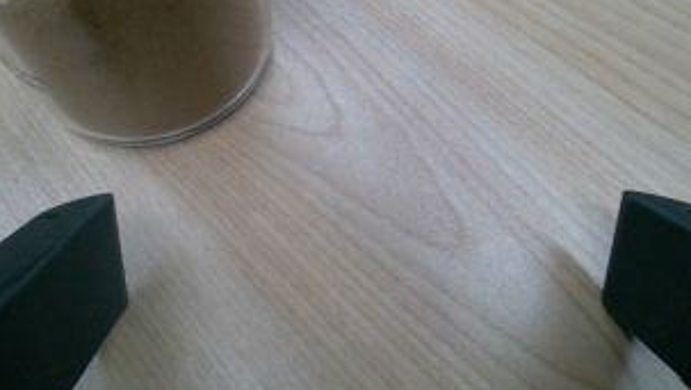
1. Tell me if the beige powder jar near [124, 30] is nearer to the camera than 4.1cm. (yes/no)
No.
2. Compute the depth of pixel [553, 192] in camera coordinates. Roughly is fine.
13cm.
3. What distance is pixel [270, 30] from the camera at? Roughly is fine.
14cm.
